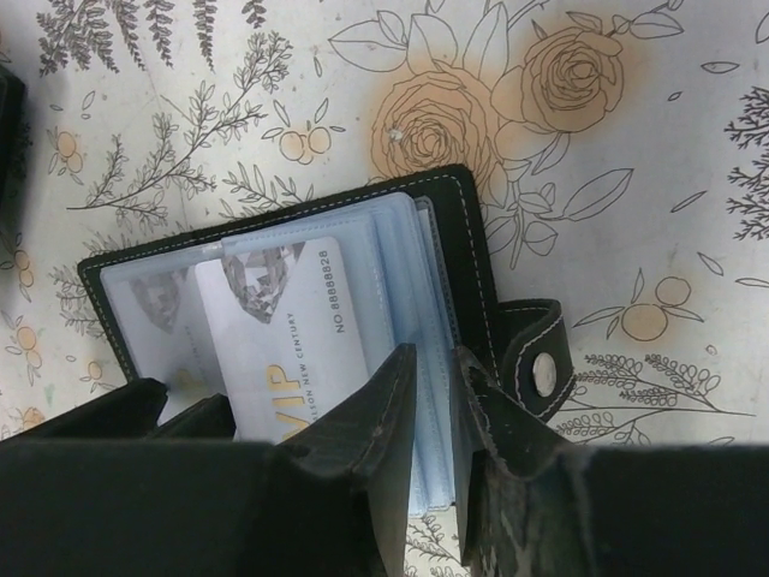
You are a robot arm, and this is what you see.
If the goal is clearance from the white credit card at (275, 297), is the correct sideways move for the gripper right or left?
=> right
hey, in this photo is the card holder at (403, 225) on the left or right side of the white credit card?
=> right
